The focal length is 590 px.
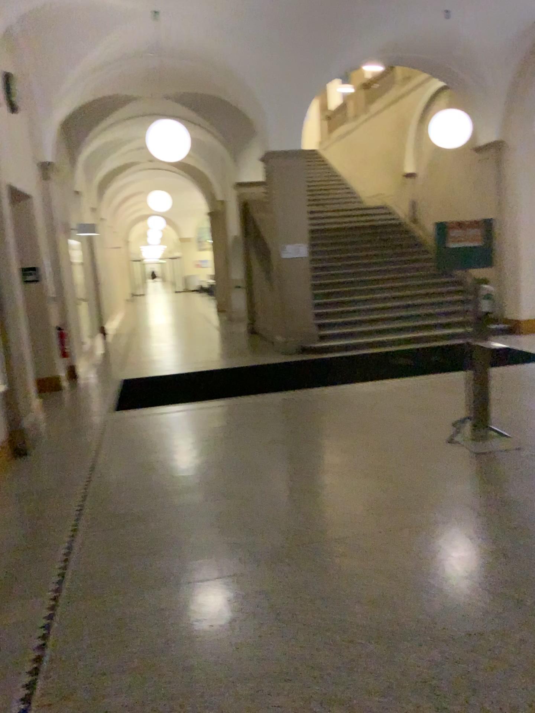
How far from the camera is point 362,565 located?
10.1 ft

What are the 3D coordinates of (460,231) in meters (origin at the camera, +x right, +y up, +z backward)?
(1.63, 0.99, -4.98)

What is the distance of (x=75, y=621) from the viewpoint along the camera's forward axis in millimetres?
2764

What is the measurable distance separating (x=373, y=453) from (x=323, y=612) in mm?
2169

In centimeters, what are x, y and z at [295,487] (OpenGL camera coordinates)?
(21, -99, -420)

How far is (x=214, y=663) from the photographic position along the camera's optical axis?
7.92ft

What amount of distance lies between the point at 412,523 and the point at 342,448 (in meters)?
1.50

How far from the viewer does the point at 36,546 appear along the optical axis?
354cm

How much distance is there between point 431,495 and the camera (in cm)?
386

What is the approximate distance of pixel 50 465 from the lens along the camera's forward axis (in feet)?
16.4

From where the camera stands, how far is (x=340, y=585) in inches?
115

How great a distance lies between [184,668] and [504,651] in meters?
1.29

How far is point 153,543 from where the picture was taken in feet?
11.4

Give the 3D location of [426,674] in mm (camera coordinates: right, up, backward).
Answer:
(615, -1251, -2270)

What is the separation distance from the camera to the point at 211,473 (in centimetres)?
460

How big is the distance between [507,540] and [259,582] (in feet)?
4.55
